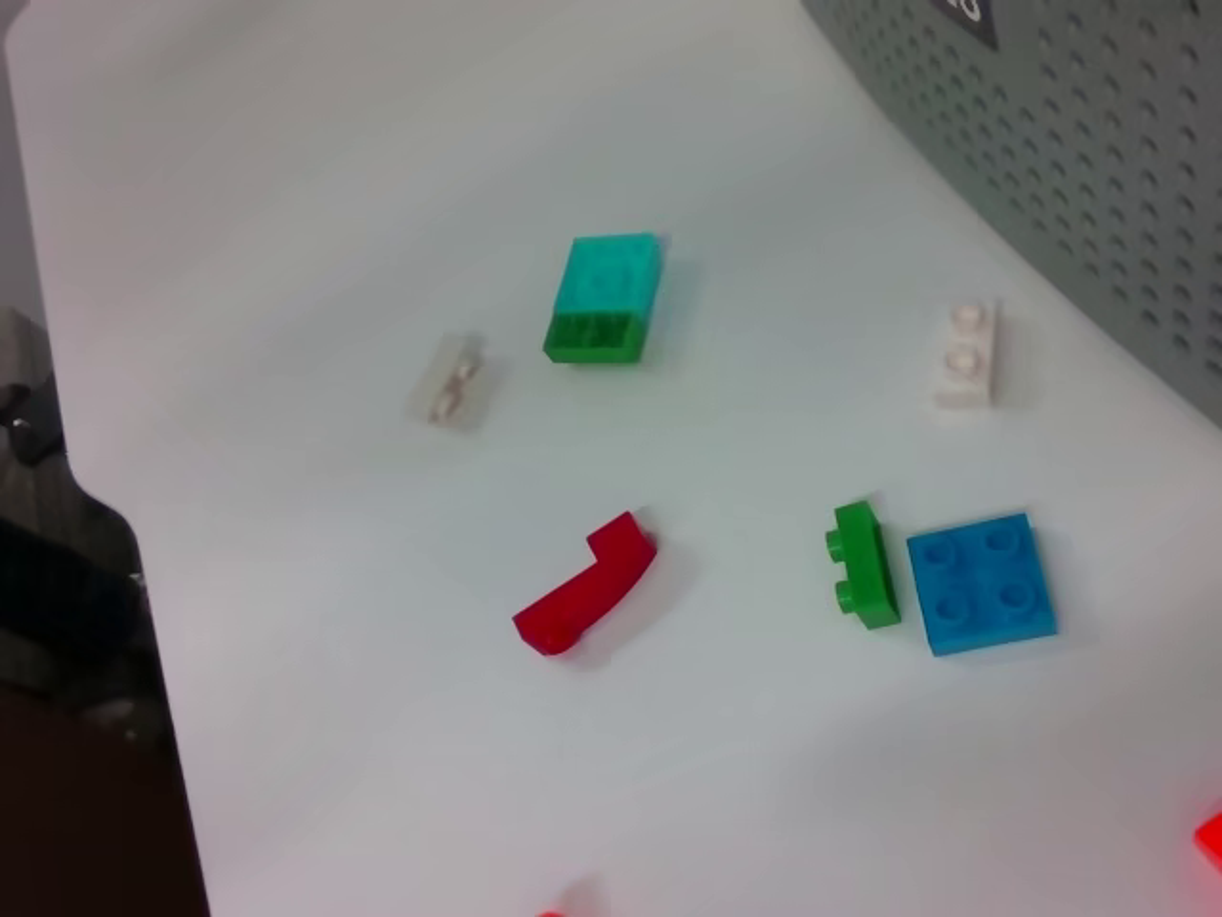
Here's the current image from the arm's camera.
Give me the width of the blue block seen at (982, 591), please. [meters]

I'd say 0.031 meters.

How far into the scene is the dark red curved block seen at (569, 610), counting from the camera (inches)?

The depth is 13.6 inches.

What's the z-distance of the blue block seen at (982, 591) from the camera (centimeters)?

The blue block seen at (982, 591) sits about 30.2 centimeters away.

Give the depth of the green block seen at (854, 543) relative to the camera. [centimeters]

Somewhere near 31.8 centimeters.

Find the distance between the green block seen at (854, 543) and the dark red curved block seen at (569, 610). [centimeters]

roughly 8.7 centimeters

